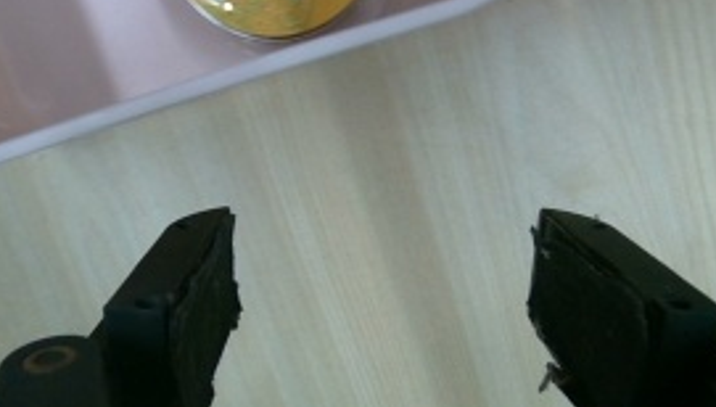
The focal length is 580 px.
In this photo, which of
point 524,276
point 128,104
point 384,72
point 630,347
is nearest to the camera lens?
point 630,347

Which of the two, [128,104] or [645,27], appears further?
[645,27]

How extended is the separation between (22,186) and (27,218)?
0.012 metres

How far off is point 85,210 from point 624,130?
21.1cm

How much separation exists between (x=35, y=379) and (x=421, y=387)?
20.2cm

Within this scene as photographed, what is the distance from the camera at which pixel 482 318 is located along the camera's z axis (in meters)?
0.240

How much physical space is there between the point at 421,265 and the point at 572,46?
10.2 cm

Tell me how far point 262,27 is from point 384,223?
0.290 ft

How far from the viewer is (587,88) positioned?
226mm

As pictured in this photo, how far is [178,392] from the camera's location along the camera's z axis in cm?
7.0

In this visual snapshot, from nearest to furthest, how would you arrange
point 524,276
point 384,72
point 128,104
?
1. point 128,104
2. point 384,72
3. point 524,276

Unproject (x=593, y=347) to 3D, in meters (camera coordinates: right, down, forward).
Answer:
(0.033, 0.020, 0.082)

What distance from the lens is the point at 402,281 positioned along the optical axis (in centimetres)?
23.3

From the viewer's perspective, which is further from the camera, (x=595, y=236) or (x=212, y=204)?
(x=212, y=204)

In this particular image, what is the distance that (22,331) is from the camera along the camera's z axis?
0.220 meters

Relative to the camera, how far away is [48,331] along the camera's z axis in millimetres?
222

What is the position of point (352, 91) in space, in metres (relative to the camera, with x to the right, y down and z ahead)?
(-0.002, -0.042, 0.216)

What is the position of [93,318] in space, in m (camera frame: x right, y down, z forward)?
(-0.104, 0.045, 0.222)

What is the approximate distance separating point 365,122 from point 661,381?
16.1cm

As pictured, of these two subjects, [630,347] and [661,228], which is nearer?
[630,347]

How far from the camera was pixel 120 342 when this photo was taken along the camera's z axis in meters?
0.067

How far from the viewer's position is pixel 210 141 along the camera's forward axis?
0.700 ft

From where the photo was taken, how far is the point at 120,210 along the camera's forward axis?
21.4 centimetres
